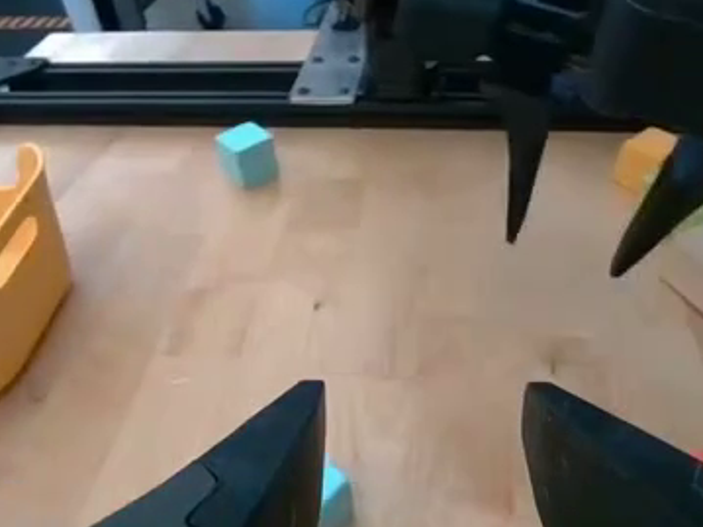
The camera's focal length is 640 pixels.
Question: Looking at the light-blue cube near (245,143), how wide is it?
Answer: 3.8 cm.

Question: Give me the depth of the light-blue cube near (245,143).
Answer: 42.6 cm.

Question: How far is the light blue block near (341,500) located from the light-blue cube near (245,143)?
Answer: 26.5 cm.

